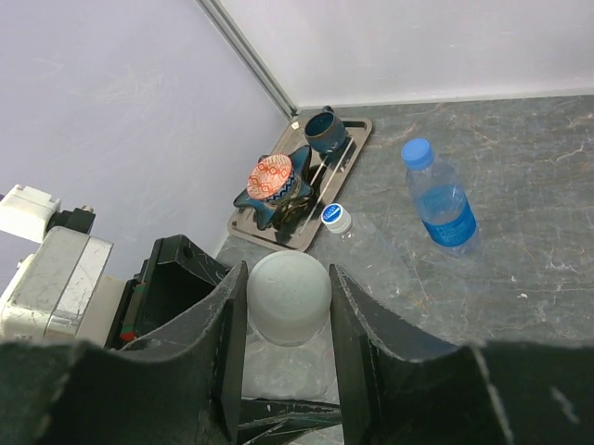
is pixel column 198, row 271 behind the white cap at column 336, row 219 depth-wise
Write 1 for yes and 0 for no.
0
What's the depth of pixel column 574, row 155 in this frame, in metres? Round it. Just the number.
0.52
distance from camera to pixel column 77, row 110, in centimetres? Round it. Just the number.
65
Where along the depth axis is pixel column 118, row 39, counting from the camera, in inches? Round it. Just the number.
27
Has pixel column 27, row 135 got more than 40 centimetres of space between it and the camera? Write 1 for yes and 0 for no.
1
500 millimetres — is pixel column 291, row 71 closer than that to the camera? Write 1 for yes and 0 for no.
0
